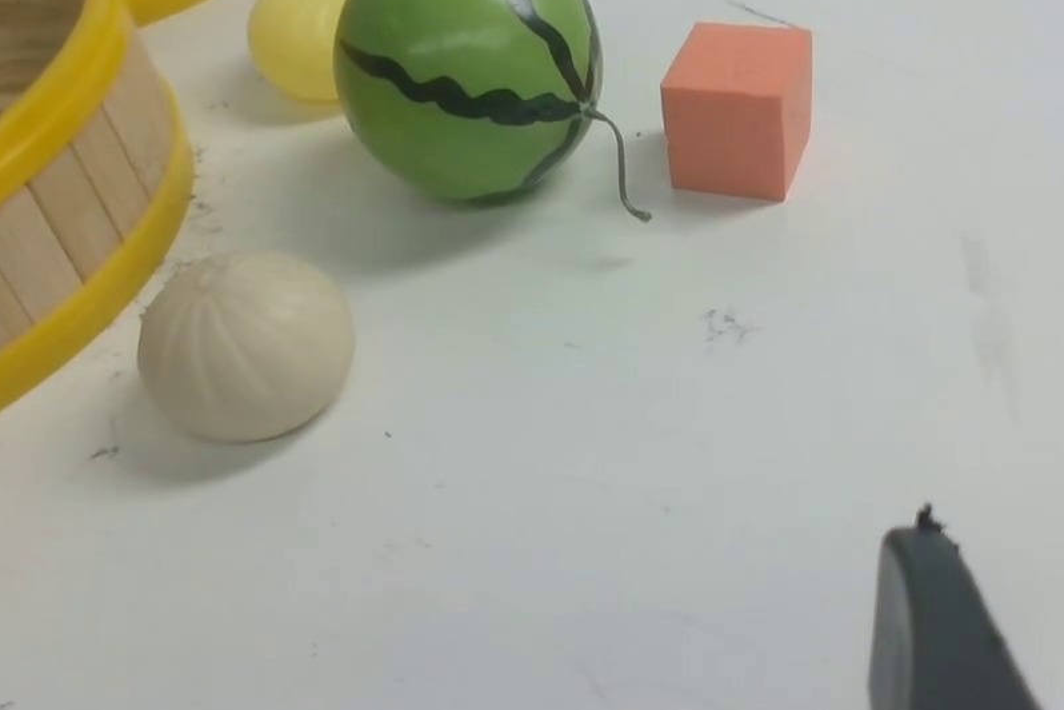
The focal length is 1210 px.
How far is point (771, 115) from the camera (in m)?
0.329
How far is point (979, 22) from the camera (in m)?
0.395
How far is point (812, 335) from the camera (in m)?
0.311
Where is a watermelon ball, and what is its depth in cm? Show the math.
Location: (467, 40)
Endpoints: (351, 124), (601, 56)
Size in pixels = √((601 − 351)² + (124 − 56)²) = 259 px
Real size ≈ 7.2 cm
Depth = focal length × real size ÷ size in pixels = 1210 × 7.2 ÷ 259 = 33.6 cm
